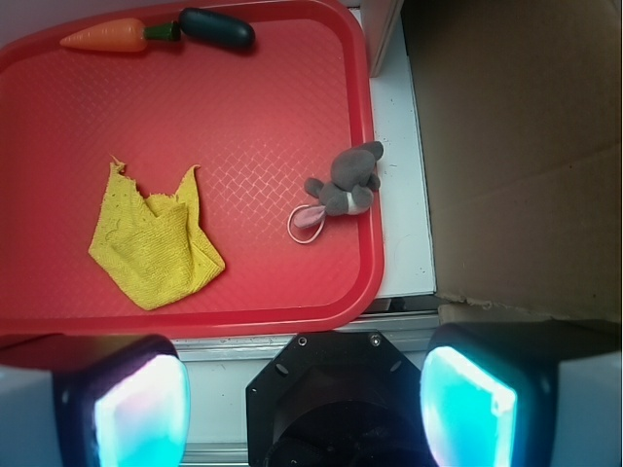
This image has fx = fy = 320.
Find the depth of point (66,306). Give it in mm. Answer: 297 mm
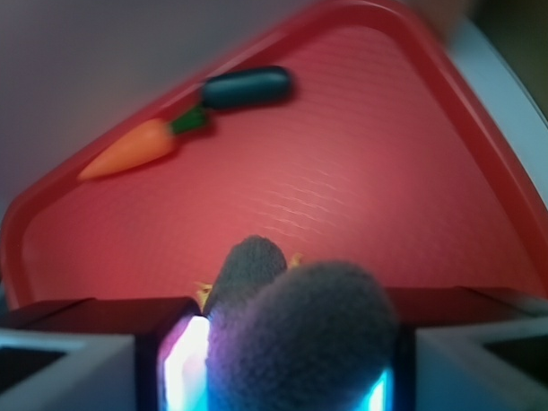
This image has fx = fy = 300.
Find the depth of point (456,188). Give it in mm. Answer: 206 mm
